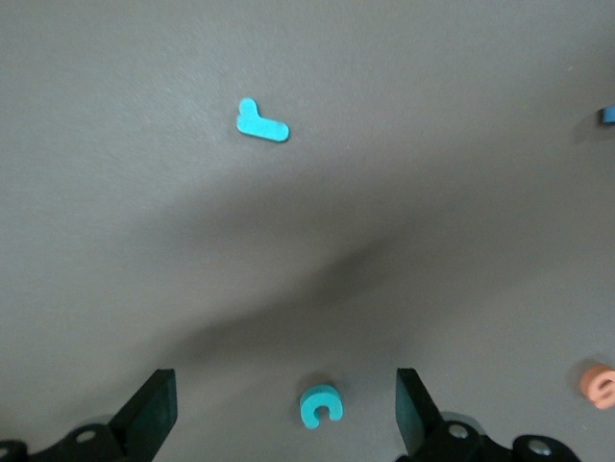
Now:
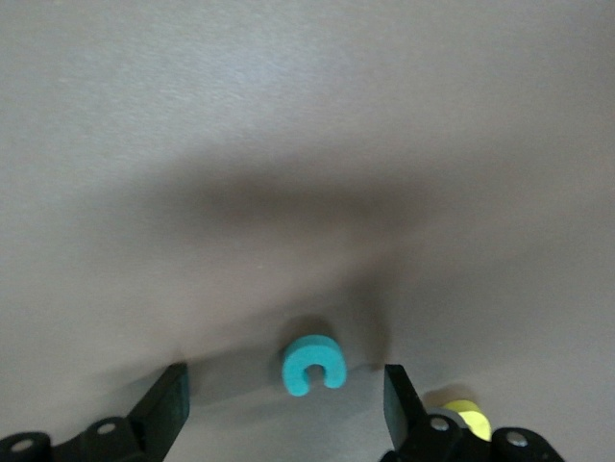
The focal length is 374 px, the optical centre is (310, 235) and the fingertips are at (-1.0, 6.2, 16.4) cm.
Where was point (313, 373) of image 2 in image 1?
[321, 412]
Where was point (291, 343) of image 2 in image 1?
[305, 391]
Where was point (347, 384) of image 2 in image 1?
[346, 416]
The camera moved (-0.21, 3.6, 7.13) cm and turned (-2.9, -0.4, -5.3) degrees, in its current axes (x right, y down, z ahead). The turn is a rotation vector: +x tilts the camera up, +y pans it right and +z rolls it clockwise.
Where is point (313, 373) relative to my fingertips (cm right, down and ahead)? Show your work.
Same point in image 1: (321, 412)
Lens distortion: small
With the camera's turn undone = (321, 412) rotated by (2.9, 0.4, 5.3) degrees = (308, 390)
Parallax in y = 390 − 373 = 17 px
Pixels from centre = 390 − 235 = 155 px
Depth = (focal length × move down − pixels from centre × move ahead) / parallax = (374 × 3.6 − 155 × 7.13) / 17 = (1346.4 − 1105.15) / 17 = 241.25 / 17 = 14.2 cm
Right of the camera = (x − centre x) × depth / focal length = (313 − 310) × 14.2 / 374 = 0.1 cm
Down from the camera = (y − centre y) × depth / focal length = (373 − 235) × 14.2 / 374 = 5.2 cm
From the fingertips = (right, down, depth) − fingertips = (0.1, 5.2, 14.2) − (-1.0, 6.2, 16.4) = (1.1, -1.0, -2.2) cm
Between the fingers? maybe
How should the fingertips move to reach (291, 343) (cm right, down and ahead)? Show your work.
Same point in image 1: (305, 391)
Lens distortion: small, but there's too little parallax to triangulate reliably
Estimated depth ≈ 14.5 cm
Right of the camera = (x − centre x) × depth / focal length = (291 − 310) × 14.5 / 374 = -0.7 cm
Down from the camera = (y − centre y) × depth / focal length = (343 − 235) × 14.5 / 374 = 4.2 cm
From the fingertips = (right, down, depth) − fingertips = (-0.7, 4.2, 14.5) − (-1.0, 6.2, 16.4) = (0.3, -2.0, -1.9) cm
Between the fingers? no
